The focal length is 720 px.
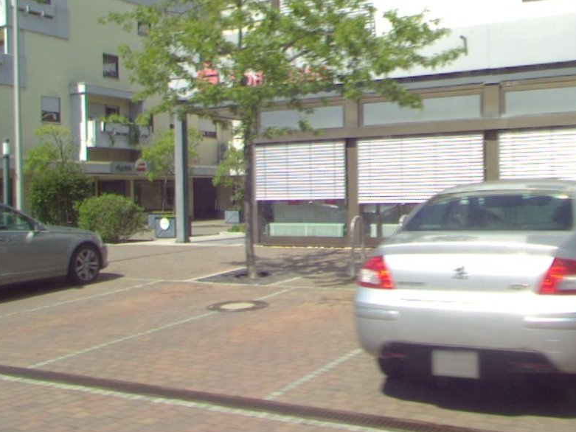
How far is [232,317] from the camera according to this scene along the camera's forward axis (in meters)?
8.50

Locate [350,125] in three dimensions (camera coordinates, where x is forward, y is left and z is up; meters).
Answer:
(15.91, -1.40, 1.92)

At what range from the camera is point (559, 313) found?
4230mm

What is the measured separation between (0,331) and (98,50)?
33459mm

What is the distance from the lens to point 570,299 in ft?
14.0

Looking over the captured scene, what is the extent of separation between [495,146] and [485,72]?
144 cm

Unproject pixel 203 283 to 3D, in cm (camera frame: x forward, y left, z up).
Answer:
(1131, 129, -100)

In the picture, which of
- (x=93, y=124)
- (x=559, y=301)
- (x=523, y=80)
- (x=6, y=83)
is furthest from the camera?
(x=93, y=124)

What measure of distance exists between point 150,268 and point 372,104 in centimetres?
590

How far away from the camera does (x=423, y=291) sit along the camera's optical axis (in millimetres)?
4674

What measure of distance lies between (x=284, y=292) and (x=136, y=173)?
30.1 metres

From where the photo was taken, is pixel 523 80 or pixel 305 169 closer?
pixel 523 80

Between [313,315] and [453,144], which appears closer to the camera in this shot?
[313,315]

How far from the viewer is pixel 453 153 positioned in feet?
48.0

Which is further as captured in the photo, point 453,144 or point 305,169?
point 305,169

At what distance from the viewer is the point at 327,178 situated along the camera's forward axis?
16167mm

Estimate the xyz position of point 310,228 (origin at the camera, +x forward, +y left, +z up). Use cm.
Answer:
(1677, -55, -26)

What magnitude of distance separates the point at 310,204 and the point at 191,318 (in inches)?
342

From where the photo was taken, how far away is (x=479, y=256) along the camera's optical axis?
4.56 m

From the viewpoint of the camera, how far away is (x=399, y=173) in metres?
15.3

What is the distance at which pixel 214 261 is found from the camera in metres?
14.3

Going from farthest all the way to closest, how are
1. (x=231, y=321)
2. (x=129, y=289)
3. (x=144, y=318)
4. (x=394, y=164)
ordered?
(x=394, y=164), (x=129, y=289), (x=144, y=318), (x=231, y=321)

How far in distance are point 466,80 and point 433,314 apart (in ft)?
35.5
